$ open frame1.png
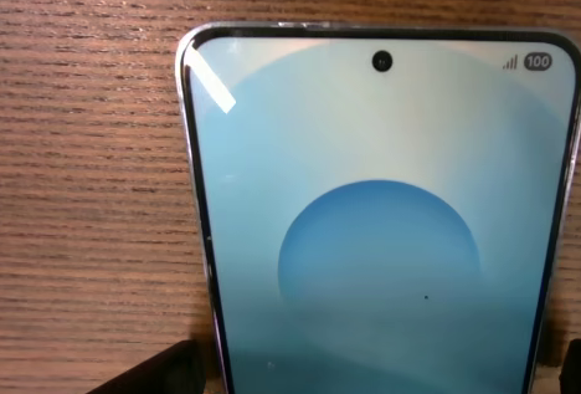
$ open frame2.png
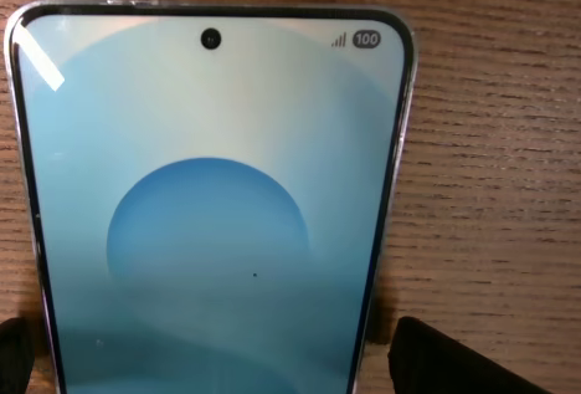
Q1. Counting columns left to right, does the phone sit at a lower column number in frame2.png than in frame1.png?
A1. Yes.

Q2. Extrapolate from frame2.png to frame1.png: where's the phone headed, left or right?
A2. Right.

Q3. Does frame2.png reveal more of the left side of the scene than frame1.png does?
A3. No.

